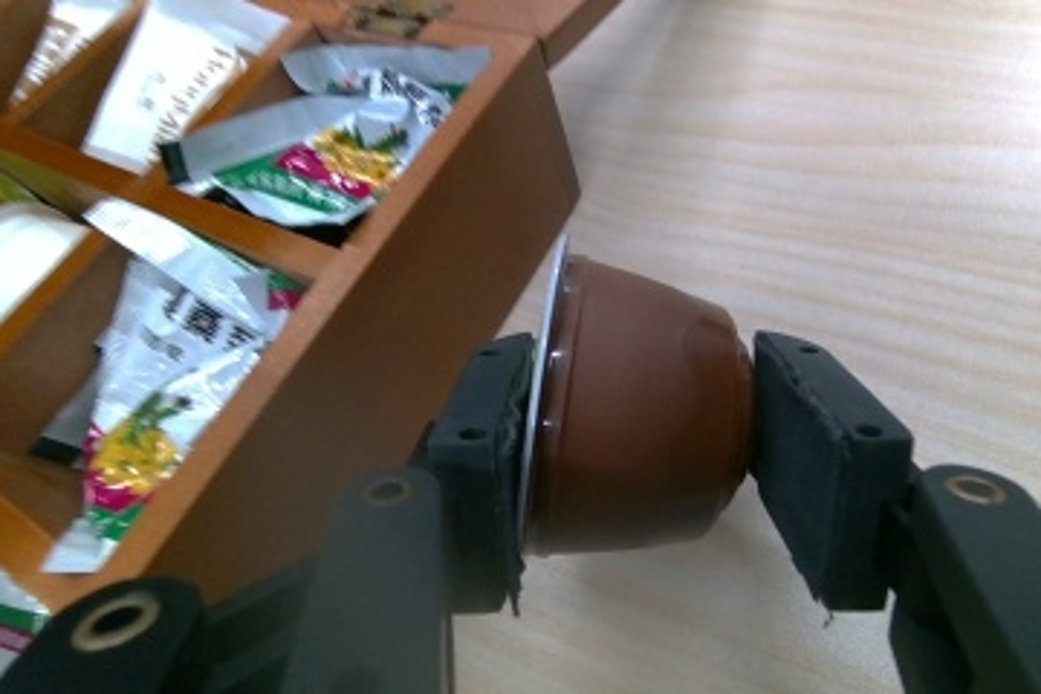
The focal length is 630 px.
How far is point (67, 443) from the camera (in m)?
0.134
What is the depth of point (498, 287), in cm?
15.7
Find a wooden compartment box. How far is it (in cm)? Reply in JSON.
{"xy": [417, 287], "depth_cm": 12.9}
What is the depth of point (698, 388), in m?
0.089
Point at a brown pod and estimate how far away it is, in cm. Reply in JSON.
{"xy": [643, 446], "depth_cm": 8.5}
